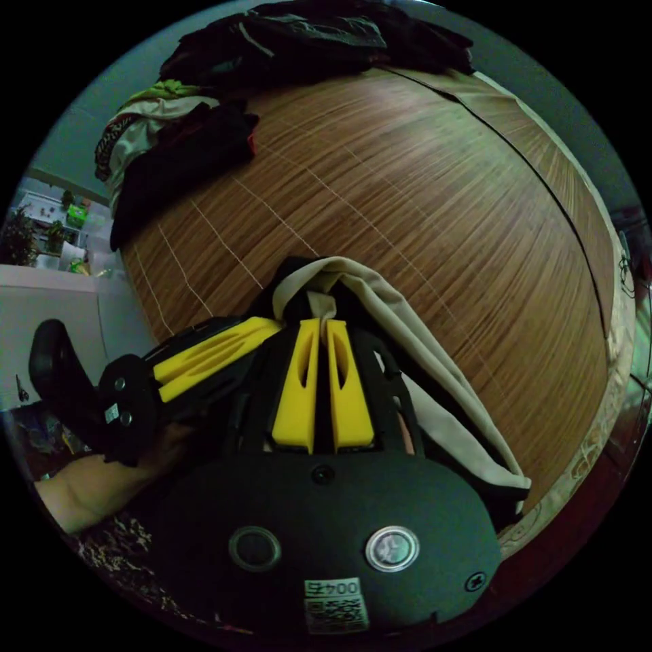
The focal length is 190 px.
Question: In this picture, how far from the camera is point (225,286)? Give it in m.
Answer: 0.189

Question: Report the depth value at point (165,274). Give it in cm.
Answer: 19.5

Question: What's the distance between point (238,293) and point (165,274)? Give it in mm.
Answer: 132

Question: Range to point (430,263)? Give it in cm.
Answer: 17.4

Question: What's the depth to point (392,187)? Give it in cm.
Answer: 17.3

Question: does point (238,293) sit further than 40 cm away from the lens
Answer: no

